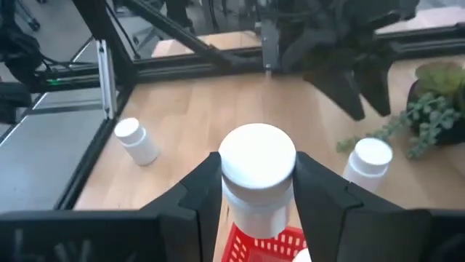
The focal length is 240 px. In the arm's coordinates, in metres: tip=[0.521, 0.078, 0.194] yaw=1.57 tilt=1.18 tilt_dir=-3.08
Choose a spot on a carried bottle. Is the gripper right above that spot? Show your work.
Carried bottle: pixel (256, 183)
Spot straight below the gripper: (254, 171)
Offset right in the image ~ 0.000 m
Offset up in the image ~ -0.013 m
Image right, in the arm's axes = (cos(yaw), sin(yaw)) = (cos(1.57), sin(1.57)) = (0.001, 1.000)
Image up, in the arm's axes = (-sin(yaw), cos(yaw)) = (-1.000, 0.001)
Move = offset right * image right + offset up * image up = 0.000 * (0.001, 1.000) + (-0.013) * (-1.000, 0.001) = (0.013, 0.000) m
Goal = tip + move = (0.521, 0.078) + (0.013, 0.000) = (0.534, 0.078) m
Distance to move = sqrt(0.013**2 + 0.000**2) = 0.013 m
Lined up (within 0.02 m)? 0.013 < 0.02, so yes
